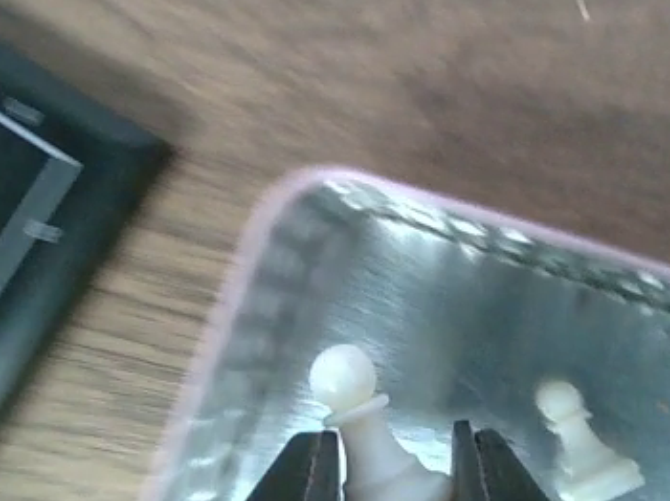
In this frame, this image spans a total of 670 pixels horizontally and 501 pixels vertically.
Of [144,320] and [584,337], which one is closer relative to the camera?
[584,337]

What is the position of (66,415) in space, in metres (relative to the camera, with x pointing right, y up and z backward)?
(-0.062, -0.038, -0.179)

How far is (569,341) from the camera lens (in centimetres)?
15.9

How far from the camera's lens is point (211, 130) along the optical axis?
0.181m

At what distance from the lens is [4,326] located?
0.167 meters

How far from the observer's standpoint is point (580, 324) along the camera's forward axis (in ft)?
0.520

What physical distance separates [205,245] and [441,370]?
62 mm

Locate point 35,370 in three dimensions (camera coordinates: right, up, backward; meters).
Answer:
(-0.069, -0.027, -0.178)

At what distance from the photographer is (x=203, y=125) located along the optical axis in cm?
18.2

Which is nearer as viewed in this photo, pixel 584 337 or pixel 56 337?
pixel 584 337

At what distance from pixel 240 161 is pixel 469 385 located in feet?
0.244

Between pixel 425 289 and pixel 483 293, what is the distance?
13 mm

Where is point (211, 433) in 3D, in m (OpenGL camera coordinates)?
(-0.023, -0.034, -0.142)

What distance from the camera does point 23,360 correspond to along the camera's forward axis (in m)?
0.169

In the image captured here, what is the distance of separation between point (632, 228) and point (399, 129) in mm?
58

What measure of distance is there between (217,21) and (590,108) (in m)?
0.093

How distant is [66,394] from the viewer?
17.9 cm

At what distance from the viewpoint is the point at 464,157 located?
170mm

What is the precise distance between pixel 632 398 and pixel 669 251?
3.3 centimetres

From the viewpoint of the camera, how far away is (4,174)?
170 mm

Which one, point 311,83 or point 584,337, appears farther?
point 311,83
